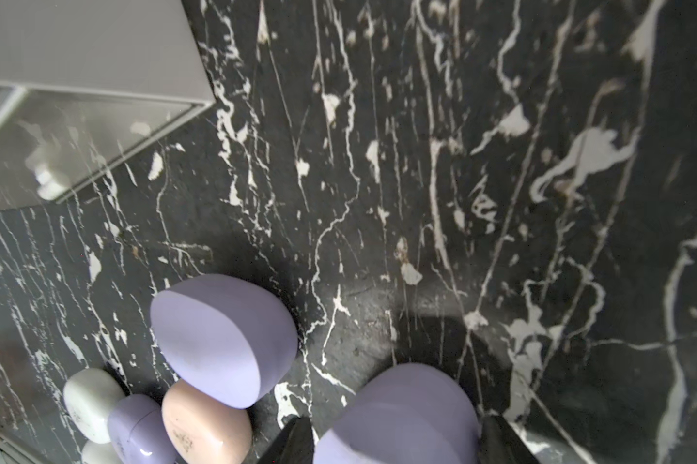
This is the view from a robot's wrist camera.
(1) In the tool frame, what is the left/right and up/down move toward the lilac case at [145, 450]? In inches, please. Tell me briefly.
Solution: Correction is 5.8 inches left and 3.7 inches down.
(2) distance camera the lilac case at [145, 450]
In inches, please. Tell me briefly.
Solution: About 7.4 inches from the camera.
